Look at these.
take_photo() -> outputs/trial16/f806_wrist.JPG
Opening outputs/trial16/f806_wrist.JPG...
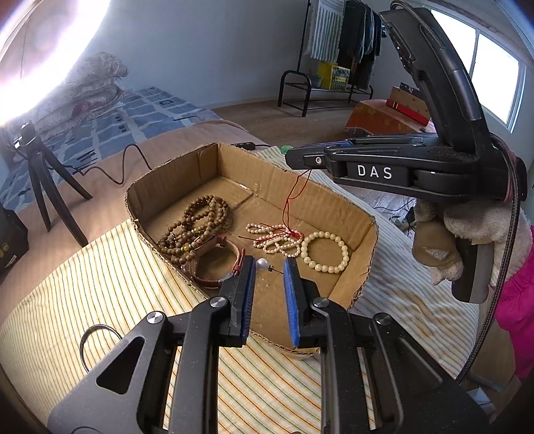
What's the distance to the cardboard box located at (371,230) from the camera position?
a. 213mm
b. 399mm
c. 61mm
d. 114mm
a
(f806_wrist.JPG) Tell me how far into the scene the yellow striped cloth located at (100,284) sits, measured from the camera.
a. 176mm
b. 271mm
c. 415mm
a
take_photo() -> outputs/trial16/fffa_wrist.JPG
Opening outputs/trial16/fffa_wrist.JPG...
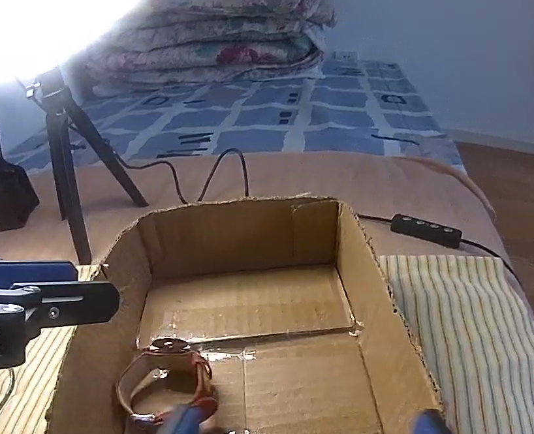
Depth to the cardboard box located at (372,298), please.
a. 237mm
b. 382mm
a
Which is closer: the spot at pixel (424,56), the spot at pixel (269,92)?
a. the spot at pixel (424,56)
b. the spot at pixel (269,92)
b
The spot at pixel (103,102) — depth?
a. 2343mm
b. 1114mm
b
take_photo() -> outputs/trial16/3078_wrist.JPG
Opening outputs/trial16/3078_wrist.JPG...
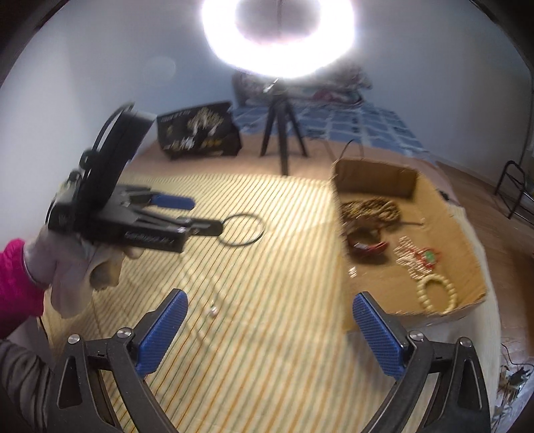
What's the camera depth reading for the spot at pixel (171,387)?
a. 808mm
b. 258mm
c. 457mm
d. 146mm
d
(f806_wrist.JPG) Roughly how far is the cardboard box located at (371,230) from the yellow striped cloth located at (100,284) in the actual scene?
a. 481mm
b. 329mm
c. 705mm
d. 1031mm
b
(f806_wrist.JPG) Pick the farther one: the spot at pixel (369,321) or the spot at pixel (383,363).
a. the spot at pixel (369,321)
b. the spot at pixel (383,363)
a
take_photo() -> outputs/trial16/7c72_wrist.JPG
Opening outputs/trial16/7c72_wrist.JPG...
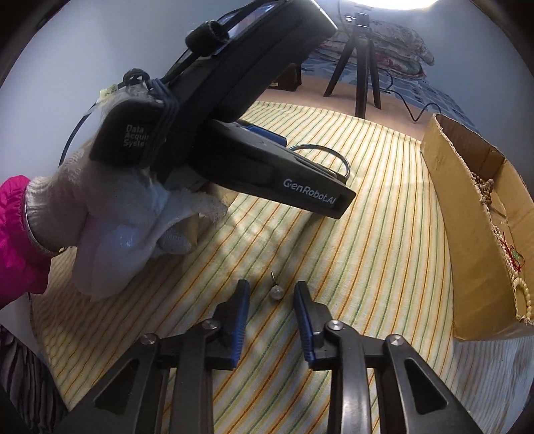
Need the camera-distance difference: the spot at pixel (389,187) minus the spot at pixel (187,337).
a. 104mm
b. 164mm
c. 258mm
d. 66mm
a
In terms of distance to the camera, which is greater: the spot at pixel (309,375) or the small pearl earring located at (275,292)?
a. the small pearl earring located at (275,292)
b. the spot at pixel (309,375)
a
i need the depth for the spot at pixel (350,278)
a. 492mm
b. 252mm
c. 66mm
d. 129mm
d
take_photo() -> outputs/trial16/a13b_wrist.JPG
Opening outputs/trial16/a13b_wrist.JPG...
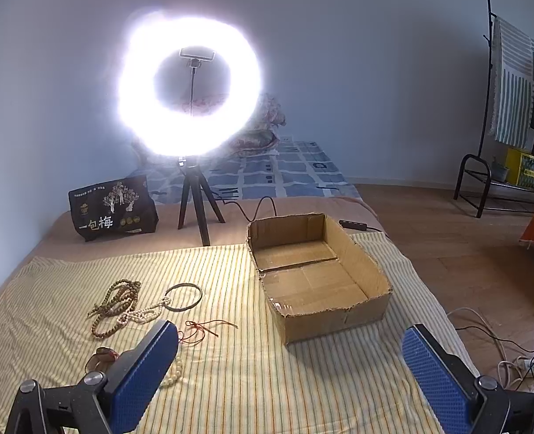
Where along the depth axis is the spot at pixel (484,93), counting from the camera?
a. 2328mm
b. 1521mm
b
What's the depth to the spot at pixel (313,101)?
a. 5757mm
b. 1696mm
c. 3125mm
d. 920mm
b
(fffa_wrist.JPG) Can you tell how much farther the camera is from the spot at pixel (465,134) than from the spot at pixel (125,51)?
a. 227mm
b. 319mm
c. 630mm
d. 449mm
d
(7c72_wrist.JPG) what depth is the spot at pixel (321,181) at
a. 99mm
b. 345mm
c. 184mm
a
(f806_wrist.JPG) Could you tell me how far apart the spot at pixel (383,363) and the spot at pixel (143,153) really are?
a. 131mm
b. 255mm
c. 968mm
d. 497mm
d
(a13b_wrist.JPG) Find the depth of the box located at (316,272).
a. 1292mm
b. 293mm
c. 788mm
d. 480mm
d
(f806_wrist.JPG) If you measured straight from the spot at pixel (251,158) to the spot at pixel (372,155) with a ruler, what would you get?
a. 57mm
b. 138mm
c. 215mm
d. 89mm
c
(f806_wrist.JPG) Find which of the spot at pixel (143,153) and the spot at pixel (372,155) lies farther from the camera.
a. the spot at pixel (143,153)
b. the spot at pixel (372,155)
a
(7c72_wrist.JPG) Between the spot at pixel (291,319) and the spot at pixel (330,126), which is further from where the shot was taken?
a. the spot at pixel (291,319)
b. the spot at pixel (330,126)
b
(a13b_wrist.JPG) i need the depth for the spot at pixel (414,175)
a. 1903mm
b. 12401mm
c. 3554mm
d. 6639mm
a
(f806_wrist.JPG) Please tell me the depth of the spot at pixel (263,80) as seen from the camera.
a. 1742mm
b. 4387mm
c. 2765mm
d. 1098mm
a
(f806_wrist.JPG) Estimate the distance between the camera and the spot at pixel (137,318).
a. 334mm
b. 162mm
b
